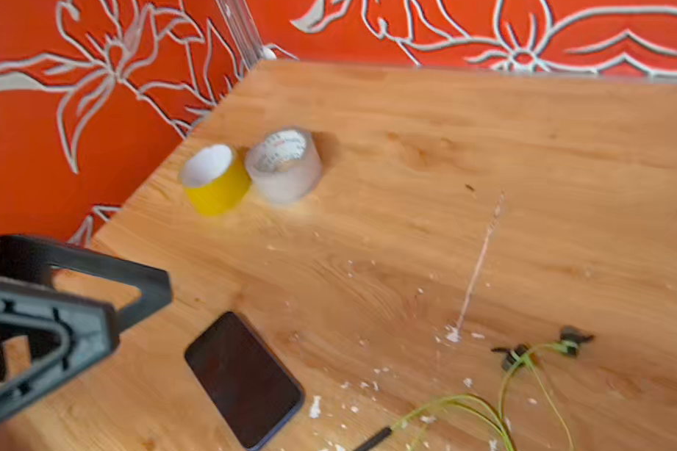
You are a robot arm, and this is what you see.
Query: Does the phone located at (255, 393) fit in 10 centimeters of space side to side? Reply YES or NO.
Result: YES
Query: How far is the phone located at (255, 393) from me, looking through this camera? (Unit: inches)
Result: 19 inches
